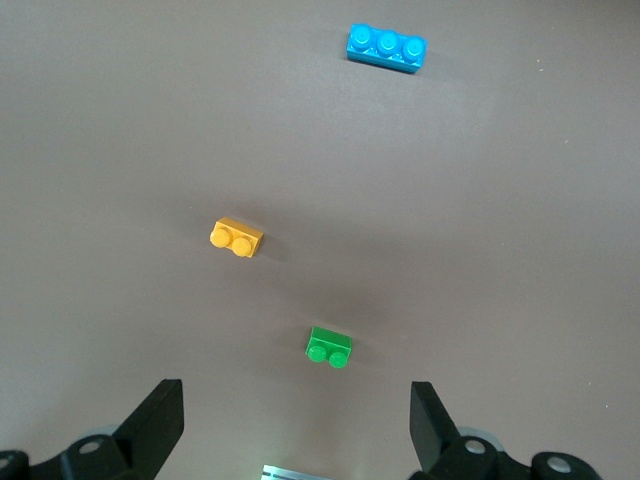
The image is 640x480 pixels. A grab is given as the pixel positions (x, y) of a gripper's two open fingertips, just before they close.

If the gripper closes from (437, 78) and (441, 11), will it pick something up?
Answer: No

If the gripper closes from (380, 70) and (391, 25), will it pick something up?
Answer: Yes

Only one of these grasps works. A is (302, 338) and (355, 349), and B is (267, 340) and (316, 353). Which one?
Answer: A

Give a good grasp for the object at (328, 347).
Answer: [[321, 362], [336, 327]]

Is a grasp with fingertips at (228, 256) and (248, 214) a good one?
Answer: Yes

